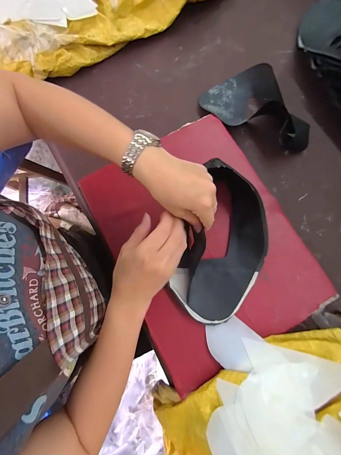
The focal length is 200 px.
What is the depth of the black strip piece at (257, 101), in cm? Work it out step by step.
Endpoints: (242, 71), (296, 153)
Actual size ≈ 18.9 cm
Apparent size = √((296 − 242)² + (153 − 71)²) = 98 px
Distance = focal length × actual size ÷ apparent size = 200 × 18.9 ÷ 98 = 38.6 cm
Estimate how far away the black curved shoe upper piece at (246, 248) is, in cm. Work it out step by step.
Endpoints: (245, 178), (201, 322)
Actual size ≈ 23.5 cm
Apparent size = √((245 − 201)² + (322 − 178)²) = 151 px
Distance = focal length × actual size ÷ apparent size = 200 × 23.5 ÷ 151 = 31.1 cm
